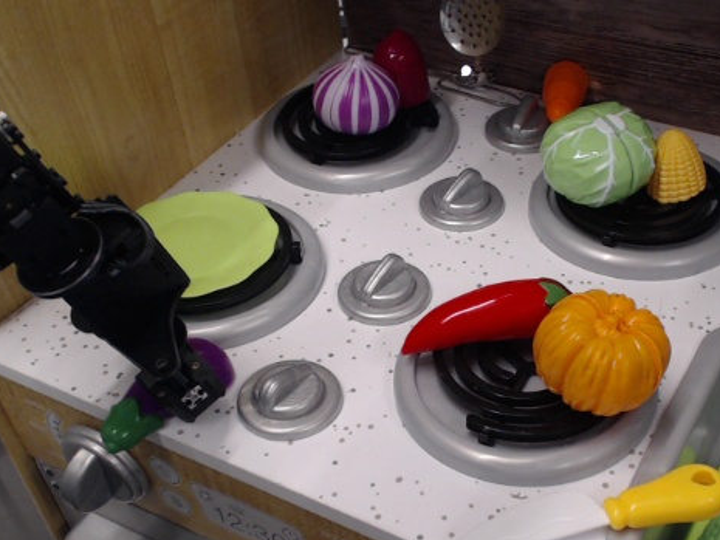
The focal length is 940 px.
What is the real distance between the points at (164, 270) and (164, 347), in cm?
3.6
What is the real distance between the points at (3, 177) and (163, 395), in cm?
12.7
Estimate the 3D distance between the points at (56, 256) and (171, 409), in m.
0.09
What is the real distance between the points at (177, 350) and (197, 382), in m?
0.02
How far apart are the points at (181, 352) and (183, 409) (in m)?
0.04
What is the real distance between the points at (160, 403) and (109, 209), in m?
0.09
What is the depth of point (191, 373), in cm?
44.4
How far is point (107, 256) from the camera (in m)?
0.41
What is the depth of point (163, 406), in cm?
44.5
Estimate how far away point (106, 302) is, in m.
0.42
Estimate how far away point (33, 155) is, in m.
0.36
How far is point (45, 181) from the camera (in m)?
0.39
